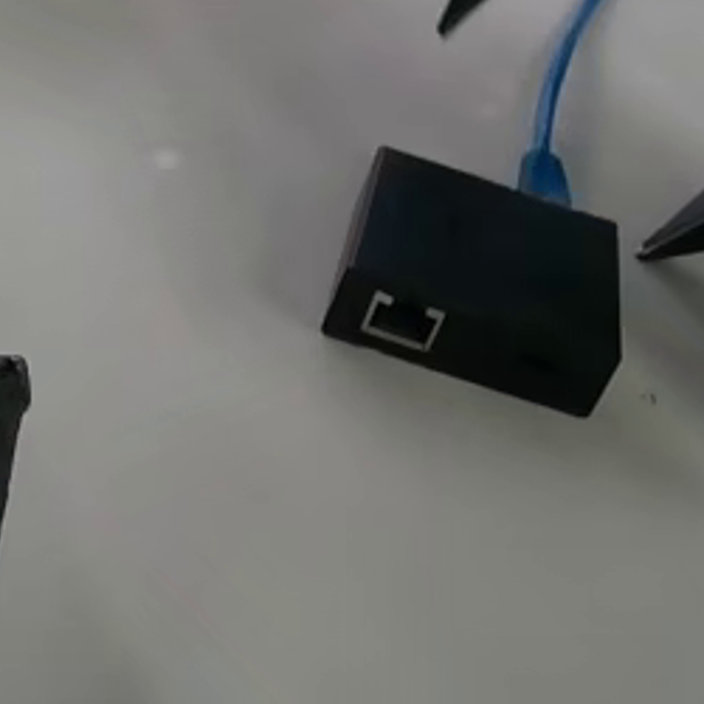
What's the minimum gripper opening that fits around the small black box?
Approximately 51 millimeters.
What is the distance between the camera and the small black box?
Approximately 197 millimeters.
